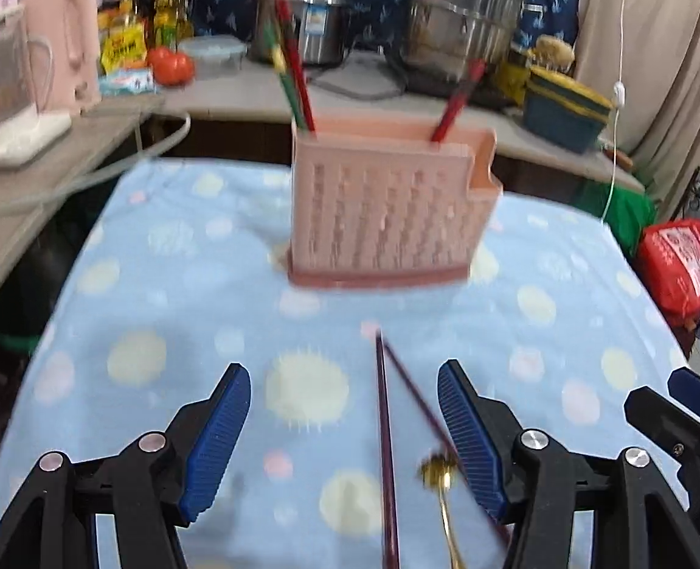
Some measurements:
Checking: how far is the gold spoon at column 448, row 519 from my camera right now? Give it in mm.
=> 208 mm
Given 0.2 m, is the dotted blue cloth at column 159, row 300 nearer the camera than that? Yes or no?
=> no
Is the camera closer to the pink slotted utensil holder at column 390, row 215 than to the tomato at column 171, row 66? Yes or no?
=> yes
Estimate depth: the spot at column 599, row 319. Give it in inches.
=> 14.2 in
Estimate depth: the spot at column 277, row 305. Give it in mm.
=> 323 mm
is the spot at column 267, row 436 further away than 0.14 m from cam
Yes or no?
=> yes
